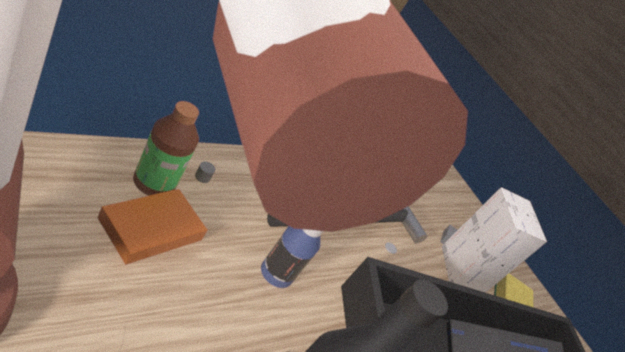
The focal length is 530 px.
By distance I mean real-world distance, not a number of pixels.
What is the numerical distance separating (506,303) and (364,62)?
71.6 cm

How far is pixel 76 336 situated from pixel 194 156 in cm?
34.8

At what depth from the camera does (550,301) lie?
1.04 m

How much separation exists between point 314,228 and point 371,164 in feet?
0.17

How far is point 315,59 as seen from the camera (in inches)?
8.78

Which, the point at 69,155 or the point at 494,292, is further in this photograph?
the point at 494,292

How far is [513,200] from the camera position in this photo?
2.895 feet

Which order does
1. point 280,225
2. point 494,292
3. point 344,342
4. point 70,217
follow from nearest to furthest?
point 344,342
point 70,217
point 280,225
point 494,292

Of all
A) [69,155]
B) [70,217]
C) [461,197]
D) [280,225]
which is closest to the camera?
[70,217]

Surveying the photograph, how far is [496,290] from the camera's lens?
0.96m

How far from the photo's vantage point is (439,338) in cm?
80.7

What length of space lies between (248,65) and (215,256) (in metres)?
0.50

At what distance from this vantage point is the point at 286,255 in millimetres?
690

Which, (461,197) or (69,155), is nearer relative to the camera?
(69,155)

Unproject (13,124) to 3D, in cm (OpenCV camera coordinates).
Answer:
(-19.9, -3.4, 35.4)

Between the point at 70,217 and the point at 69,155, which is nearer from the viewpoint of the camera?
the point at 70,217

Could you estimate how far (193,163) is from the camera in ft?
2.68

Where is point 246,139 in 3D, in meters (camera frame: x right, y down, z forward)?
(-0.031, -0.017, 0.247)

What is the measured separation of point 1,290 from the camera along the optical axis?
0.51 metres

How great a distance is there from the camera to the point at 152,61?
2.34 metres

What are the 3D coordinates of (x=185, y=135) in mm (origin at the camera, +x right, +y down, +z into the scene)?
(-162, -52, 677)

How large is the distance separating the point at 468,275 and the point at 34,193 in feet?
2.19

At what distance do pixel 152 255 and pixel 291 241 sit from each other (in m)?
0.17
